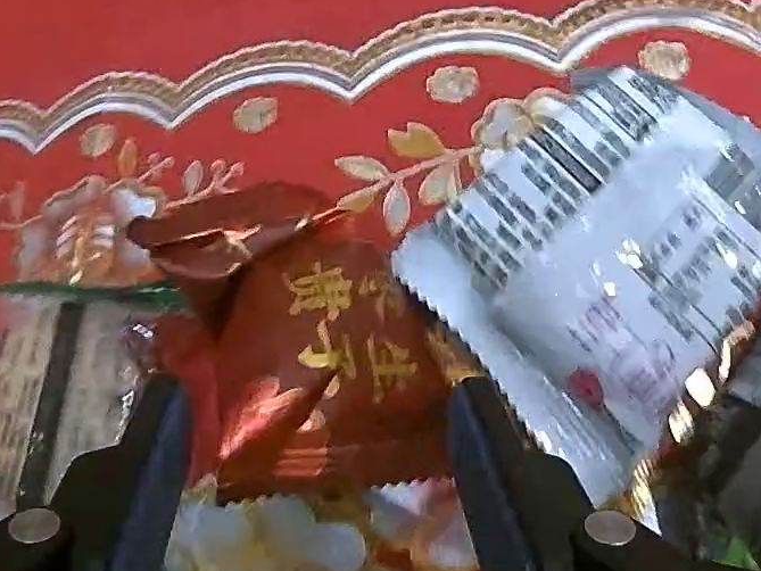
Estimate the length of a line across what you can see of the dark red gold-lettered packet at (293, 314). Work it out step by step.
Real span ≈ 6.0 cm
Edge pixels: (250, 187), (353, 491)
Span in the image = √((353 - 250)² + (491 - 187)²) = 321 px
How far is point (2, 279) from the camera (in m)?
0.187
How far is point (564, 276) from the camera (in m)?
0.116
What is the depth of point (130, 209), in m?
0.180
